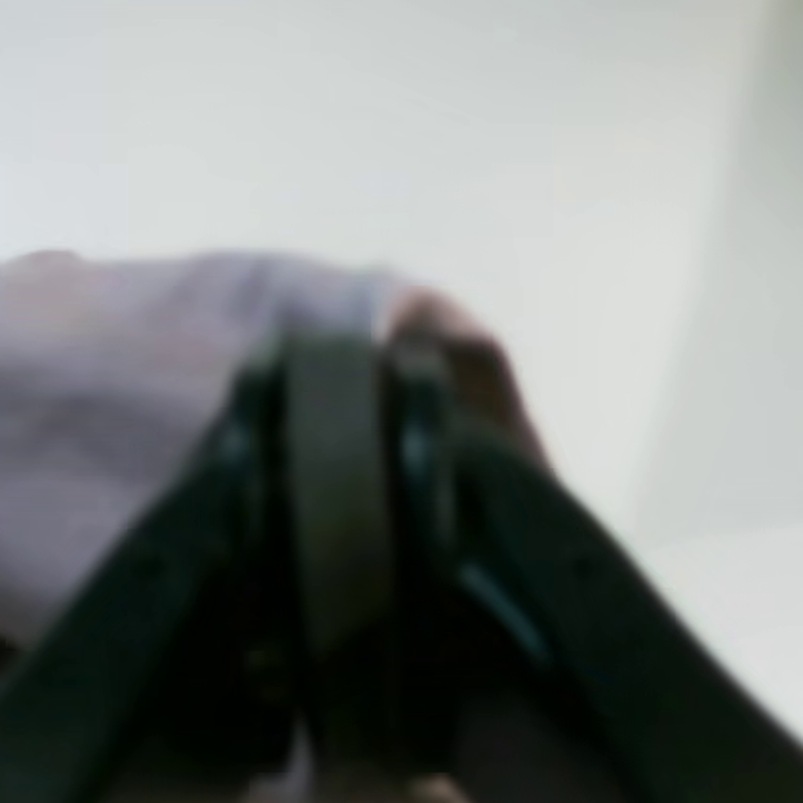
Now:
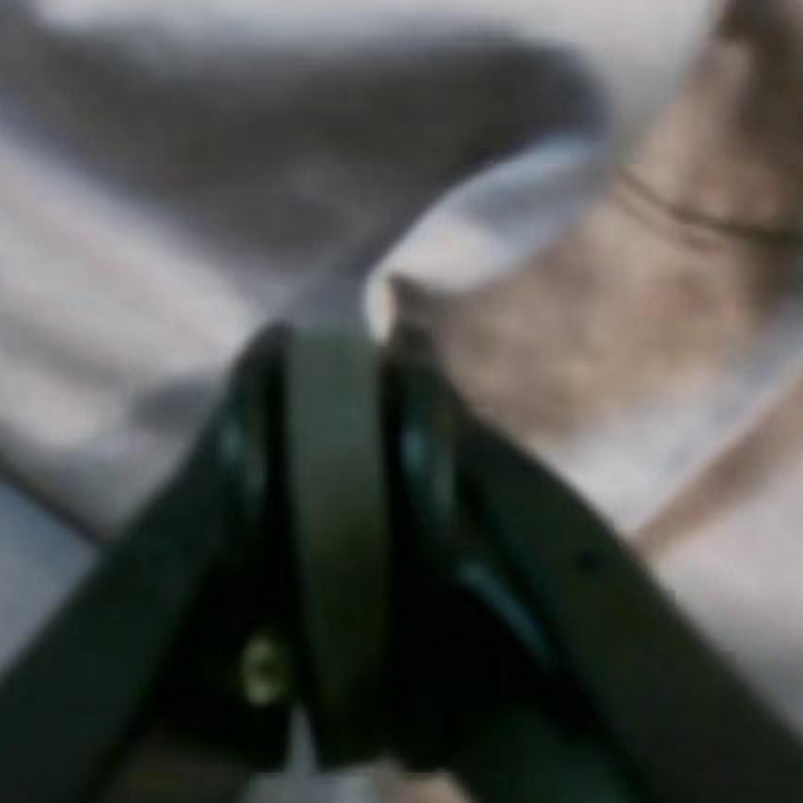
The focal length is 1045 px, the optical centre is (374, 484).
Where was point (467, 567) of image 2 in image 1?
on the gripper
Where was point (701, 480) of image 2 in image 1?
out of view
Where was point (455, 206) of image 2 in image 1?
out of view
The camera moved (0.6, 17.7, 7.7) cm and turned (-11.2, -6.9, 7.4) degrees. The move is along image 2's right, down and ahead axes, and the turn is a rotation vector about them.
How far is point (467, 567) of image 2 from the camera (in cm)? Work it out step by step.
In image 1: it moves with the camera, so can't triangulate
Estimated depth ≈ 8.7 cm
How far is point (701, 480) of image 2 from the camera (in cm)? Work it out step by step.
In image 1: out of view, so can't triangulate
Estimated depth ≈ 12.2 cm
